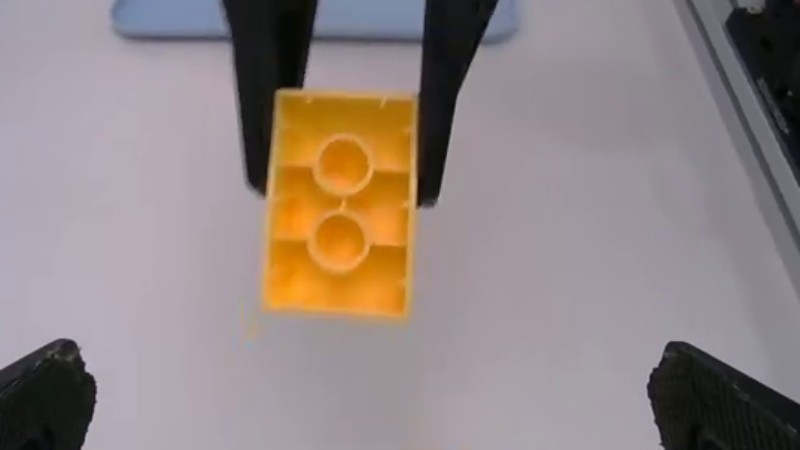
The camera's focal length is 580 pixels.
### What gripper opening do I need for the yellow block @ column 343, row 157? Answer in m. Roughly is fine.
About 0.03 meters.

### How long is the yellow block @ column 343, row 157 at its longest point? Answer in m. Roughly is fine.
About 0.05 meters.

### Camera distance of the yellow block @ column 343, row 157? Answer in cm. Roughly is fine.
About 13 centimeters.

